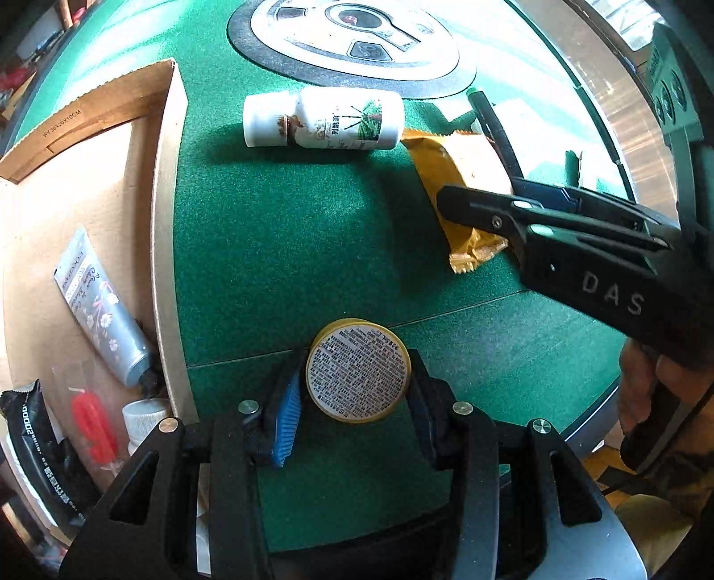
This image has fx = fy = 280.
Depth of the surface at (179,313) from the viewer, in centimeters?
Close to 10.5 centimeters.
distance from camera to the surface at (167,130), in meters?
The surface at (167,130) sits about 0.088 meters away.
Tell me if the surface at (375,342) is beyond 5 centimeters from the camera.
Yes
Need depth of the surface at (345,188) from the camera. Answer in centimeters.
12.5 centimeters, roughly.
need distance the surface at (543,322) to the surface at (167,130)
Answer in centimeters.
Looks like 23.8 centimeters.
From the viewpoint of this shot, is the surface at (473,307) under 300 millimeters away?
Yes
